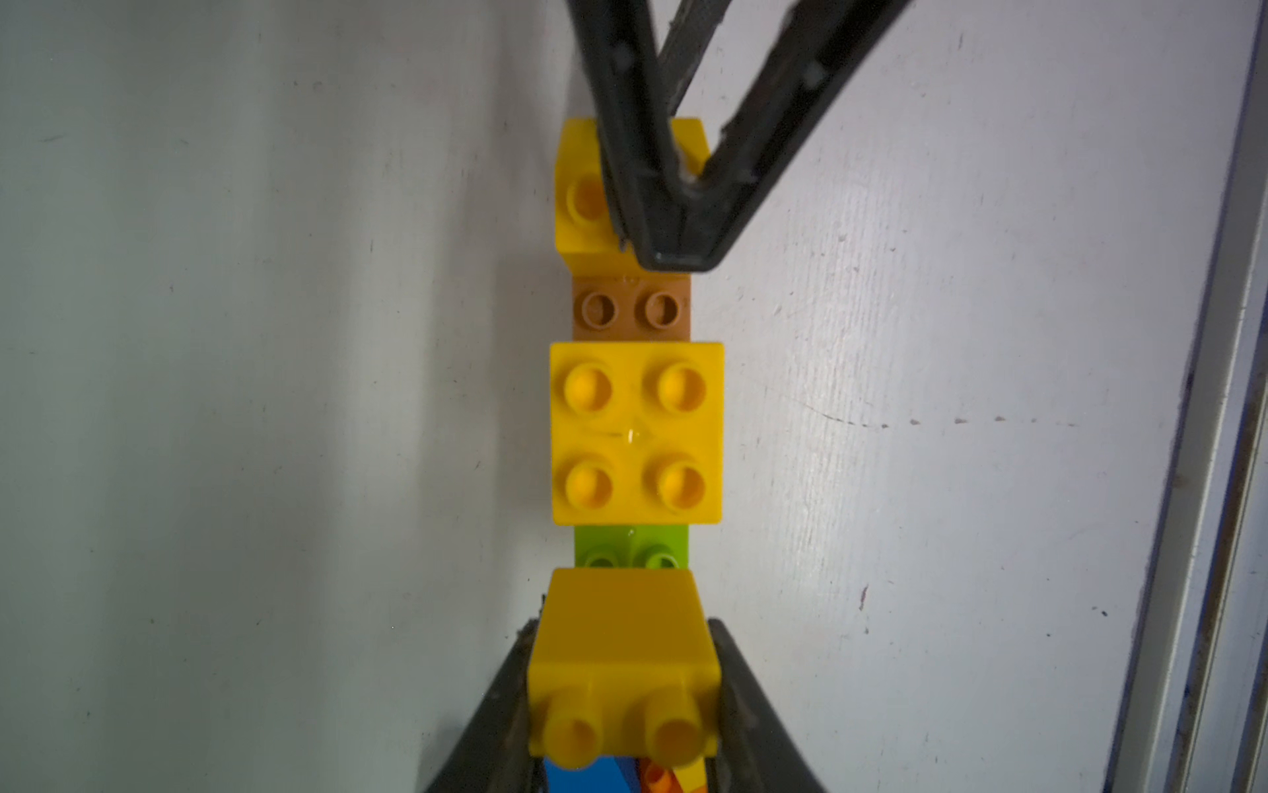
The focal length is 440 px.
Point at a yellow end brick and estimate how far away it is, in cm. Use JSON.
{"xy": [621, 659], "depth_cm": 7.1}
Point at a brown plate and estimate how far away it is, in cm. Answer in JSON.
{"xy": [630, 308], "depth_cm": 9.8}
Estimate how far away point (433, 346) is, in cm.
17.4
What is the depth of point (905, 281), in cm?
17.5
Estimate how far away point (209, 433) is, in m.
0.176
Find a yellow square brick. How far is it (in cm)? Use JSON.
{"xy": [637, 433], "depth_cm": 8.7}
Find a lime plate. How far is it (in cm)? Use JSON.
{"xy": [630, 545], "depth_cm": 10.7}
